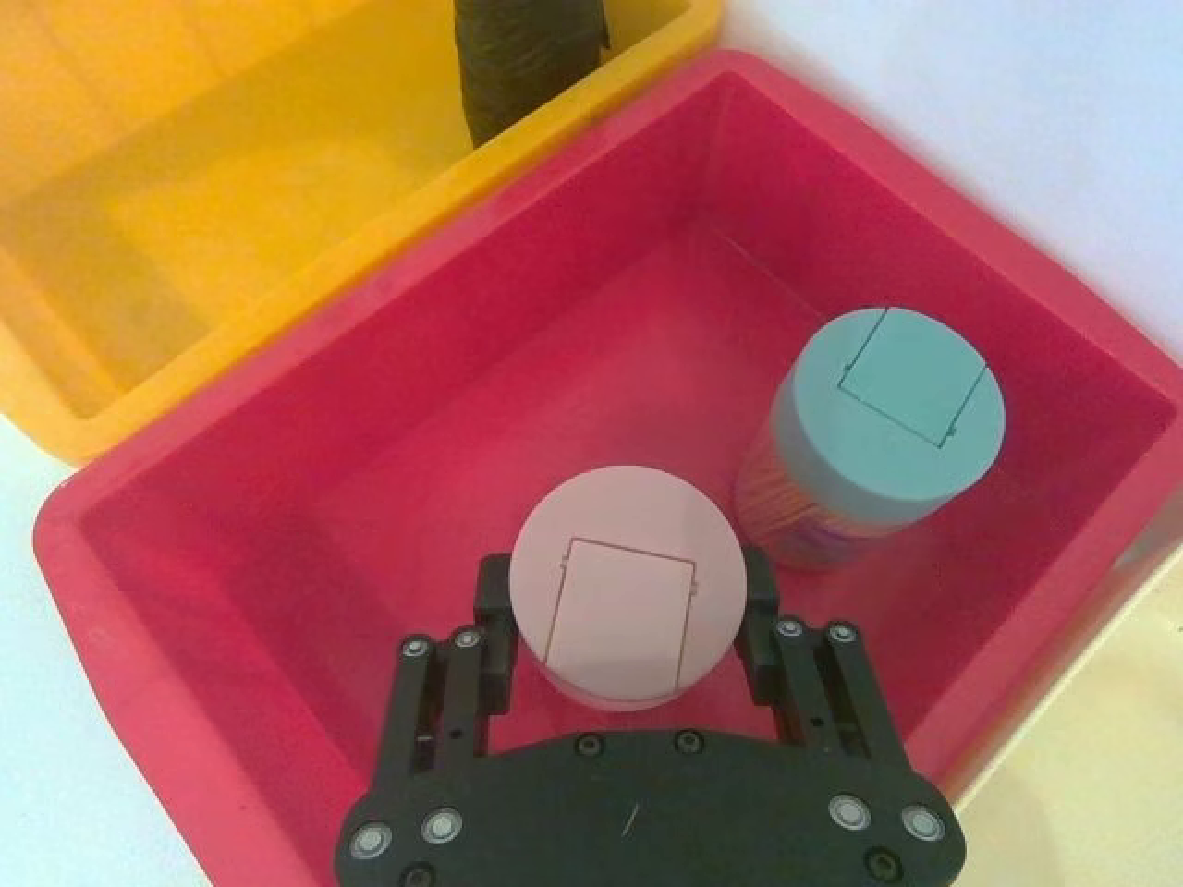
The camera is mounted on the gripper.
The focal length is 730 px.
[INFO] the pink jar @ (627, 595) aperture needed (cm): 5
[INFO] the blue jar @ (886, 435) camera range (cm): 16
